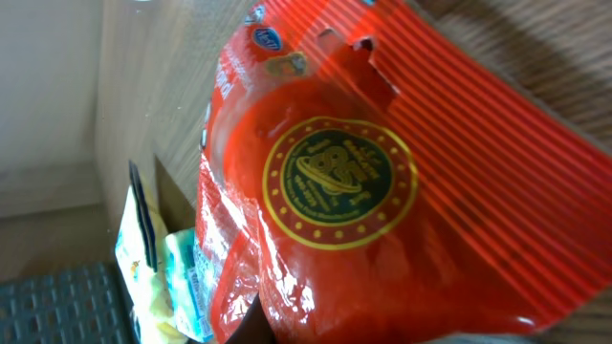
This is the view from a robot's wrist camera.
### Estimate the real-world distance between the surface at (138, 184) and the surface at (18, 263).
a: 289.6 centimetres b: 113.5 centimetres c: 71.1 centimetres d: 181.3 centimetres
c: 71.1 centimetres

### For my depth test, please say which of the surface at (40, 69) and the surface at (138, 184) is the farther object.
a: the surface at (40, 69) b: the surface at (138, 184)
a: the surface at (40, 69)

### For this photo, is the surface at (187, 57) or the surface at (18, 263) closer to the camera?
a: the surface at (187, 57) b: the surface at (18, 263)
a: the surface at (187, 57)

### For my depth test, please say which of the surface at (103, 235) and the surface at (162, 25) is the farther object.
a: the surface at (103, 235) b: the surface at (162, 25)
a: the surface at (103, 235)

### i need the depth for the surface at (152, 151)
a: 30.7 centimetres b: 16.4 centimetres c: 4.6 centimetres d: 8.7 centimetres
a: 30.7 centimetres

